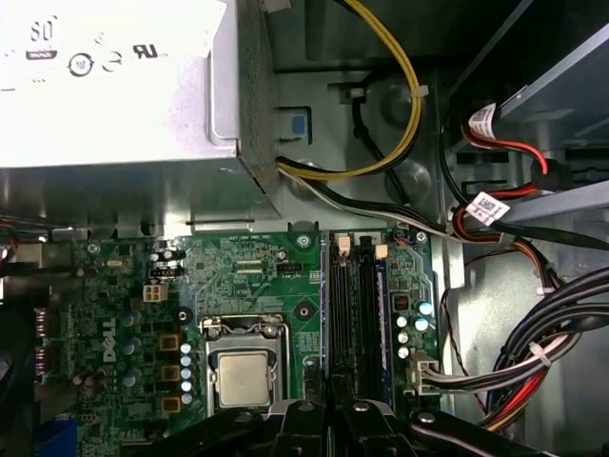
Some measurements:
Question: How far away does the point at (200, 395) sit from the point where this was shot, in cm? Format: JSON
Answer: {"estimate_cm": 22.8}

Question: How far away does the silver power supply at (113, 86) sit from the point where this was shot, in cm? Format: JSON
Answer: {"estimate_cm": 9.7}

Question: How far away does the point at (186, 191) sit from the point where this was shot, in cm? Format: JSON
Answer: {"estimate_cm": 14.0}

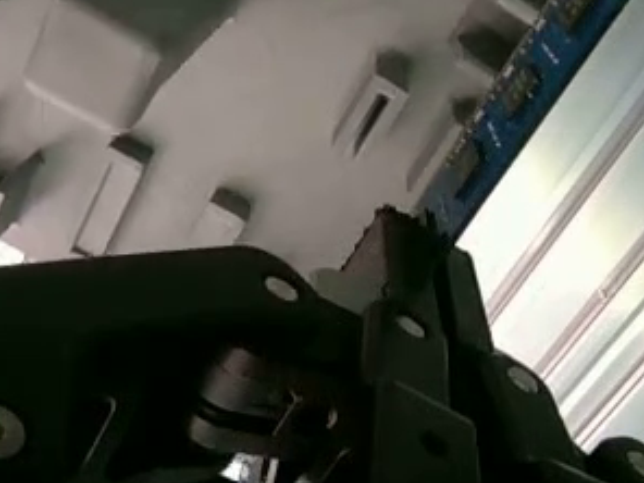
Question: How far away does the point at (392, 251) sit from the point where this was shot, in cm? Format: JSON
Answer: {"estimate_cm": 15.0}

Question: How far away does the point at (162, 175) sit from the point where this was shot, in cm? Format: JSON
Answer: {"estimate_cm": 37.6}

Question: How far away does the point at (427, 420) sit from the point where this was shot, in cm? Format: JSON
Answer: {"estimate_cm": 9.7}

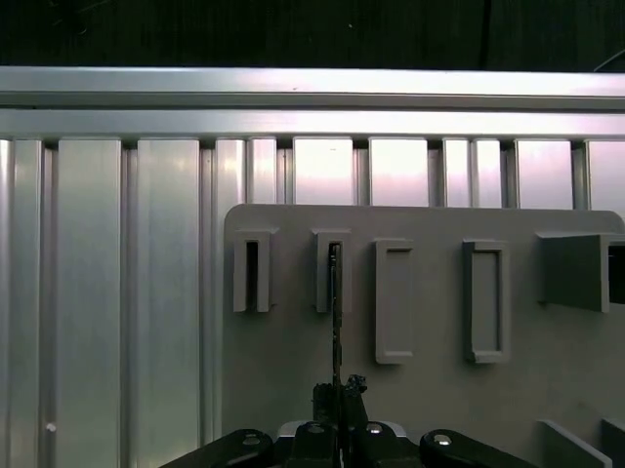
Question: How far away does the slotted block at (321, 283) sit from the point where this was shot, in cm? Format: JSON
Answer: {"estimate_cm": 17.3}

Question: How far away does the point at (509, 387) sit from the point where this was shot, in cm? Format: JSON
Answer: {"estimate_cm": 19.3}

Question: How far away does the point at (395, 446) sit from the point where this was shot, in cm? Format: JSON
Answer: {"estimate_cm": 10.5}

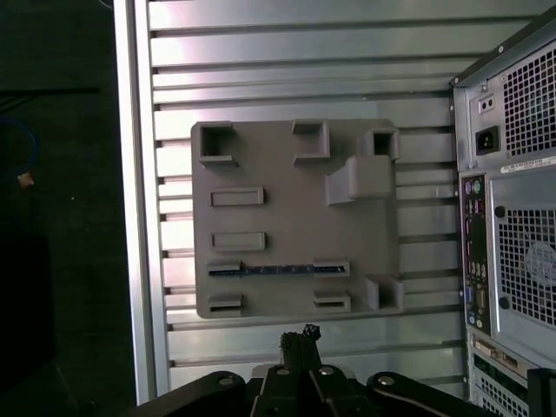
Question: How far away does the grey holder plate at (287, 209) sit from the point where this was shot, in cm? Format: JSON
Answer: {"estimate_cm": 36.7}

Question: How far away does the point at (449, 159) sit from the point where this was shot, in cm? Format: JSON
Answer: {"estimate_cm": 37.8}

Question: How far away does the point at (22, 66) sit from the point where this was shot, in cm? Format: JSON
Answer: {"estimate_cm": 120.5}

